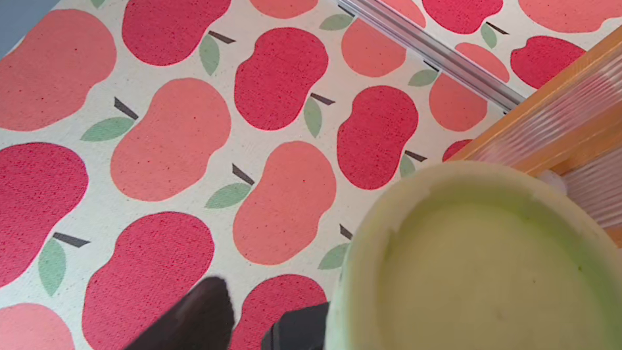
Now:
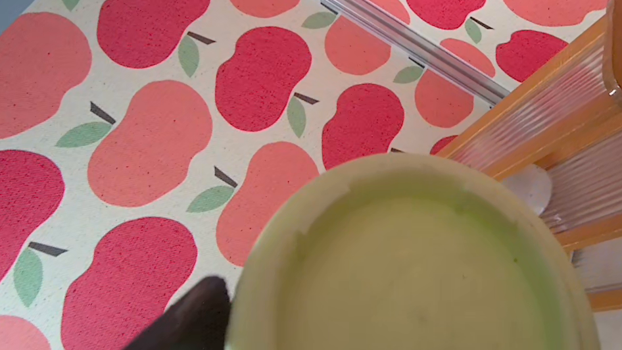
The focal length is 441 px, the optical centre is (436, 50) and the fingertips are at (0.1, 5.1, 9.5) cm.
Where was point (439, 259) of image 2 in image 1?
[511, 262]
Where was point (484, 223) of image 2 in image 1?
[548, 231]
